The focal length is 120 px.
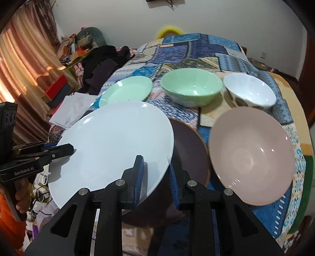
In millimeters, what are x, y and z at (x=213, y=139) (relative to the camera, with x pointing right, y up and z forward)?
(80, -12, 150)

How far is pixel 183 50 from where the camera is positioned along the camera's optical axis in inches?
21.59

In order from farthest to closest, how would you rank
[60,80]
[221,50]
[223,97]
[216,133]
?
[60,80] → [221,50] → [223,97] → [216,133]

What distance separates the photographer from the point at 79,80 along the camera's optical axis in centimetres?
88.4

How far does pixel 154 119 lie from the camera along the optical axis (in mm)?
149

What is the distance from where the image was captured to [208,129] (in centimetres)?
20.2

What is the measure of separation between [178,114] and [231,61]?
0.381 metres

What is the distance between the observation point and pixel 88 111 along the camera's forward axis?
374 millimetres

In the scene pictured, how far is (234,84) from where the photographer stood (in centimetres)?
24.7

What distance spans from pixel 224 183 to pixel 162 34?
1.554 m

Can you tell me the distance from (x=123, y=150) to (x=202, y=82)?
25.2 cm

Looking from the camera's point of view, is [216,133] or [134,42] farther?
[134,42]

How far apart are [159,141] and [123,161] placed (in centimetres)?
5.0

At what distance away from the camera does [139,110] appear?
0.537 feet

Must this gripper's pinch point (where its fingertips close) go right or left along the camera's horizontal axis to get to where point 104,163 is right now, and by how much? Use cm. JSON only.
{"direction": "left", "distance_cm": 6.5}

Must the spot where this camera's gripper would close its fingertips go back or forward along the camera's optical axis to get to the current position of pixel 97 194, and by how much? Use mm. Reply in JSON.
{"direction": "back", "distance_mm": 62}

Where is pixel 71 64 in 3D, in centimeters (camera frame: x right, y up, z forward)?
(-108.8, 87.8, 116.1)

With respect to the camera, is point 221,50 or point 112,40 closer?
point 221,50

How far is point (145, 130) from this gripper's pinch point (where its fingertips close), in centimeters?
4.3

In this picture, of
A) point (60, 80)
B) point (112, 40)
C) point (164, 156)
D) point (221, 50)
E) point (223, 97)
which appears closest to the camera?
point (164, 156)

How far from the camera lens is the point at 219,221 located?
0.052 metres

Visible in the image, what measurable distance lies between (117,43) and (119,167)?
176.7cm

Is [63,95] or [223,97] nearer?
[223,97]

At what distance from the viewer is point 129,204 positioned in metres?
0.062

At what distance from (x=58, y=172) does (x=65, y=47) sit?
1.904 m

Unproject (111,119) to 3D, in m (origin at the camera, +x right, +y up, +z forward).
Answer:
(-0.064, 0.017, 0.176)

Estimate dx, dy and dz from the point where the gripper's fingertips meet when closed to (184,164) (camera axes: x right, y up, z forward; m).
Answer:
(0.043, -0.013, 0.038)
